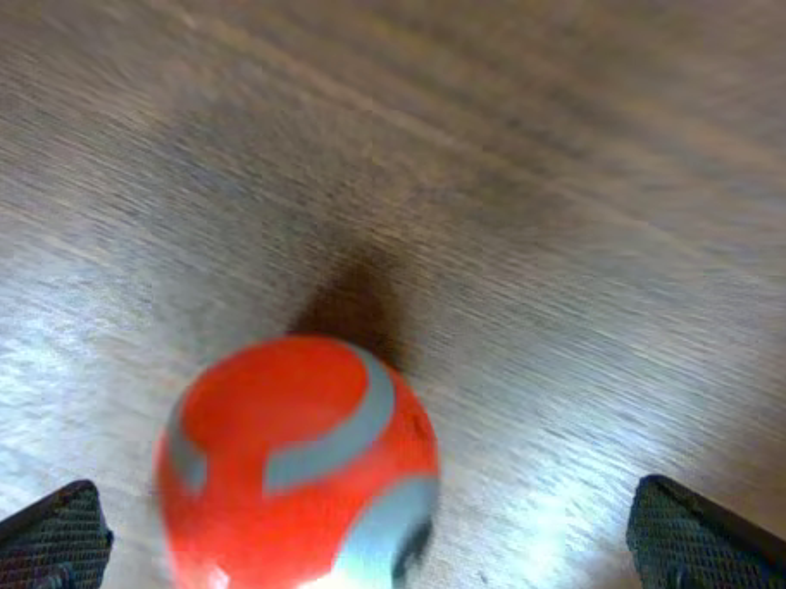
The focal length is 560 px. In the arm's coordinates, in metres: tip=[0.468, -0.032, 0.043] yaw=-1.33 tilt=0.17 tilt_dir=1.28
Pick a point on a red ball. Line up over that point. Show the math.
Red ball: pixel (297, 448)
Where the gripper would land: (368, 509)
Gap right in the image ≈ -0.013 m
Gap up in the image ≈ 0.011 m
Image right, in the arm's axes = (cos(yaw), sin(yaw)) = (cos(-1.33), sin(-1.33)) = (0.238, -0.971)
Image up, in the arm's axes = (-sin(yaw), cos(yaw)) = (0.971, 0.238)
Move = gap right * image right + gap up * image up = -0.013 * (0.238, -0.971) + 0.011 * (0.971, 0.238) = (0.008, 0.015) m
Target = tip + move = (0.468, -0.032) + (0.008, 0.015) = (0.476, -0.017) m
Distance to move = sqrt(0.008^2 + 0.015^2) = 0.017 m
Lined up before the move (within 0.02 m)? 0.017 < 0.02, so yes
